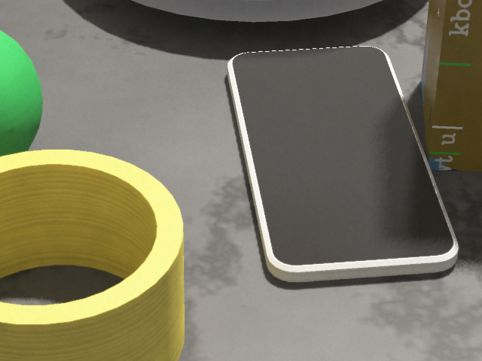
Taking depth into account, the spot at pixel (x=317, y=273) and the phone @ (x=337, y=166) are 6.4 cm apart.
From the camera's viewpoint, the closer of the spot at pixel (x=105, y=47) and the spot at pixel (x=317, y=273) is the spot at pixel (x=317, y=273).
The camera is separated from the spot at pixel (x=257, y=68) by 66.0 cm.
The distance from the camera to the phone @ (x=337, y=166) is 60.3 cm.
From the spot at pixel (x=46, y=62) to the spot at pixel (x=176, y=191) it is 11.4 cm.
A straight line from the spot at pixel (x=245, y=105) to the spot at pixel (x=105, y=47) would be 8.7 cm long.
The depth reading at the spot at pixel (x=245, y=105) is 63.7 cm.
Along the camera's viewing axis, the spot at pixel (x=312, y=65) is 66.2 cm out.
